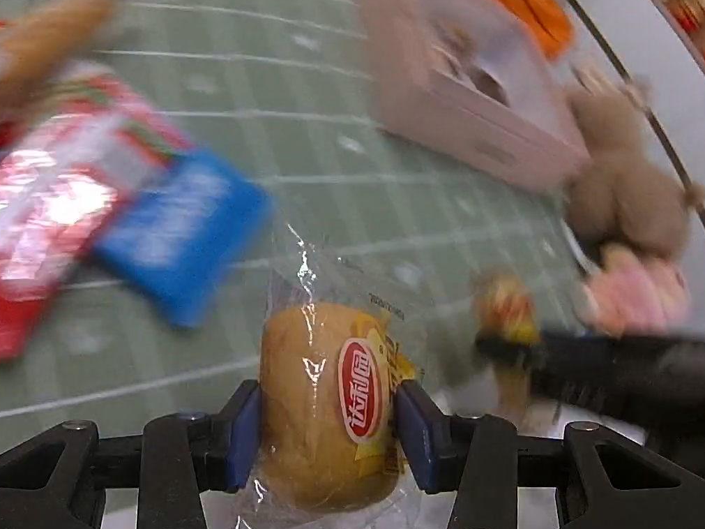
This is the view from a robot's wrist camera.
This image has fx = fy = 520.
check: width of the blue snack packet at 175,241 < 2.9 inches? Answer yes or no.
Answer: Yes
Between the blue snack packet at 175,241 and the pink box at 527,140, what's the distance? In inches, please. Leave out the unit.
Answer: 11.9
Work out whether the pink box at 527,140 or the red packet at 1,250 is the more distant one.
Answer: pink box
